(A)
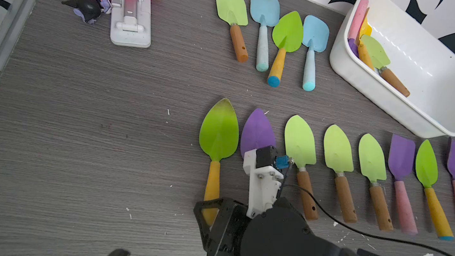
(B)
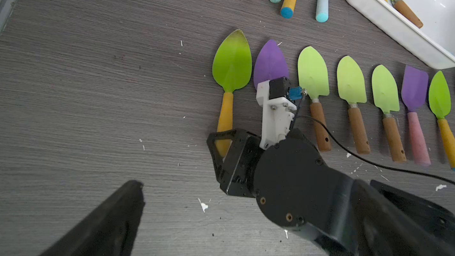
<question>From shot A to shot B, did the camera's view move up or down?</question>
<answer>down</answer>
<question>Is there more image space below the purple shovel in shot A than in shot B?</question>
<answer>no</answer>
